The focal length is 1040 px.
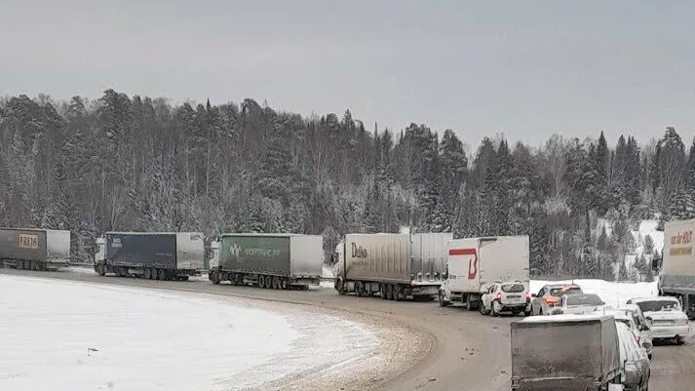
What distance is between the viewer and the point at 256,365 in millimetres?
27652

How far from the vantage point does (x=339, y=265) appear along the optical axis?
69709 mm

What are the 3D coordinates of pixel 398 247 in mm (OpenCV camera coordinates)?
(2989, 3057, 61222)

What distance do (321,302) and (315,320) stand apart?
530 inches

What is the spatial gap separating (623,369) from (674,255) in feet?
102

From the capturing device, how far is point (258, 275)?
7642 cm

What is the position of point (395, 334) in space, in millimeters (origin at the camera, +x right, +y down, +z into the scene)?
(1732, 5063, 37672)

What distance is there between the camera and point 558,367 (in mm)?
16953

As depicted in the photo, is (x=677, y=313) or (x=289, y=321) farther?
(x=289, y=321)

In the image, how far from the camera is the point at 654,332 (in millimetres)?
32674

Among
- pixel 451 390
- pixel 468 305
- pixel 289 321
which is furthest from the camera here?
pixel 468 305

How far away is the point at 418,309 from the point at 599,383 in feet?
121

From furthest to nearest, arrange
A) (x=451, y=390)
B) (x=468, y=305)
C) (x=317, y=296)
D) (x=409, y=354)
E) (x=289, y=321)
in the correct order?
(x=317, y=296) > (x=468, y=305) > (x=289, y=321) > (x=409, y=354) > (x=451, y=390)

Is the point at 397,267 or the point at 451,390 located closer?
the point at 451,390

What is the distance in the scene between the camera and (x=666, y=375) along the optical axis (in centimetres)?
2415

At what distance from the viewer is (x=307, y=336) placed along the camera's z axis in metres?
36.7

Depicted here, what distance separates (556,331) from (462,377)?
7.87 meters

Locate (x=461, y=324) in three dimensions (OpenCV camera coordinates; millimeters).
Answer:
(4714, 5326, 42913)

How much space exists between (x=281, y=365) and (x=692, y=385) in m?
10.7

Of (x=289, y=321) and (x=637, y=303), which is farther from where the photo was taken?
(x=289, y=321)

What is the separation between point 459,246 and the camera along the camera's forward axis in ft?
177

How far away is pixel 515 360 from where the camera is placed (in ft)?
56.1

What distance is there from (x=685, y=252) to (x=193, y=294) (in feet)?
103
